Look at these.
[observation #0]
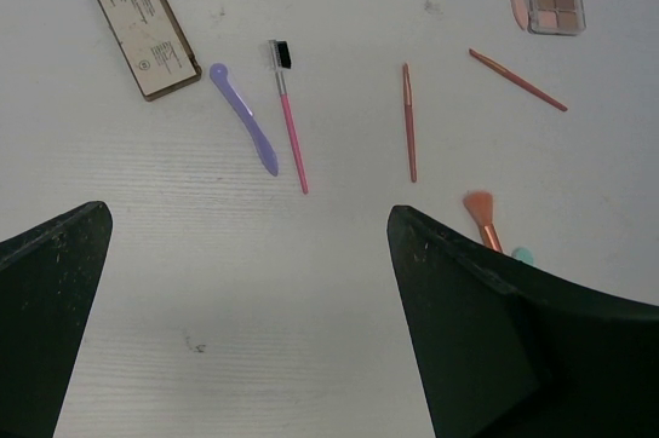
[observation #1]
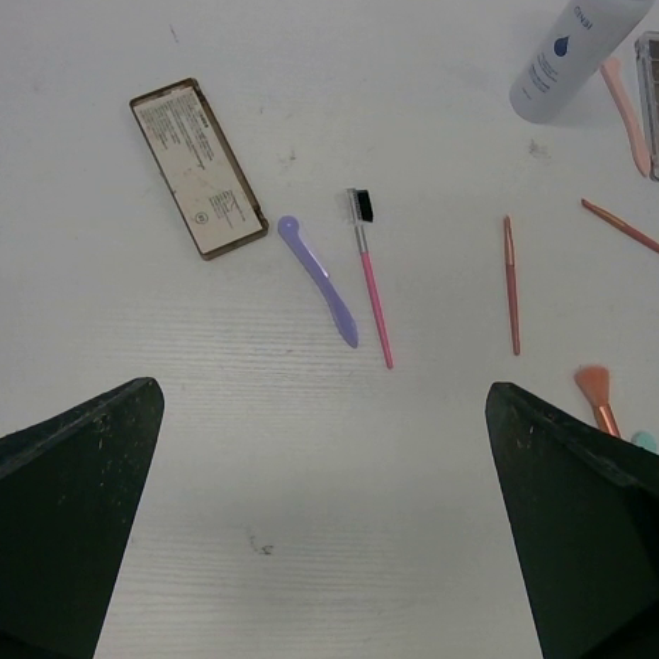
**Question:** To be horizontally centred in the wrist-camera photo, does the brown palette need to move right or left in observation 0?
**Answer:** Right.

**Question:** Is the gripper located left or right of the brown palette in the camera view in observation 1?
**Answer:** Right.

